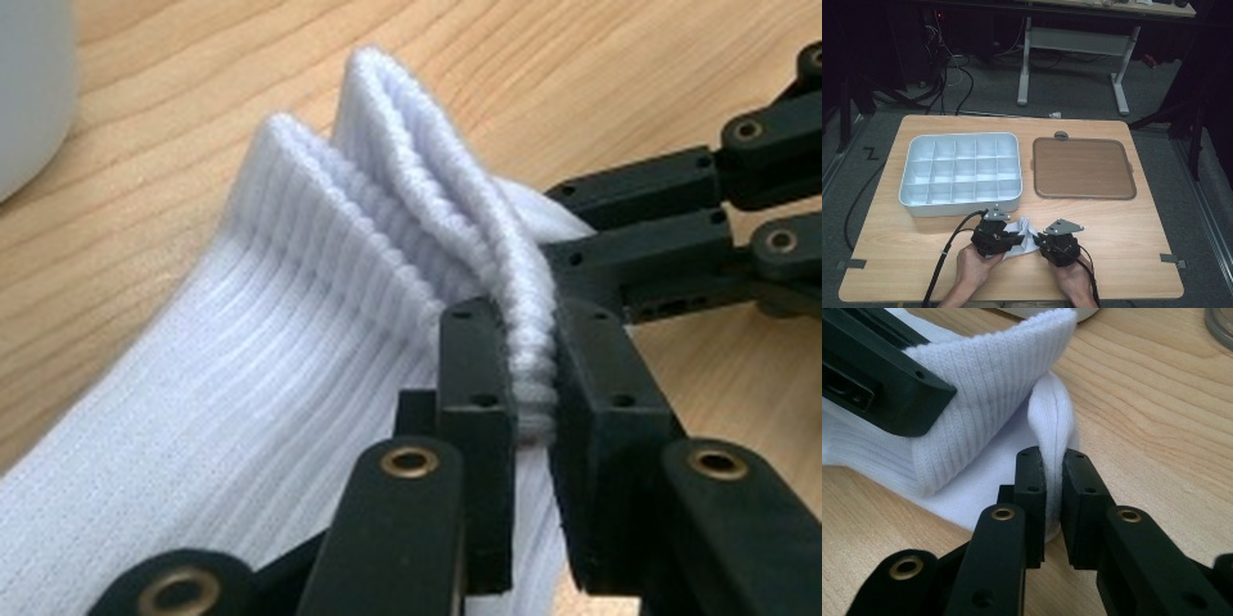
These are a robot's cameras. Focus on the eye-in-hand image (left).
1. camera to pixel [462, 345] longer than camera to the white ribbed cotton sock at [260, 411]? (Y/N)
N
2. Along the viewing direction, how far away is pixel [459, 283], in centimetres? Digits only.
17
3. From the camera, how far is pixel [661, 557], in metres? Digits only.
0.07
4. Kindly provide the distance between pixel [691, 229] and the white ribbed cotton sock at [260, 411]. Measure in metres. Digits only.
0.12
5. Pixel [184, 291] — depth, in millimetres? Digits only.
188
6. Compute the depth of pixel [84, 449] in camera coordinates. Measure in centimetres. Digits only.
16
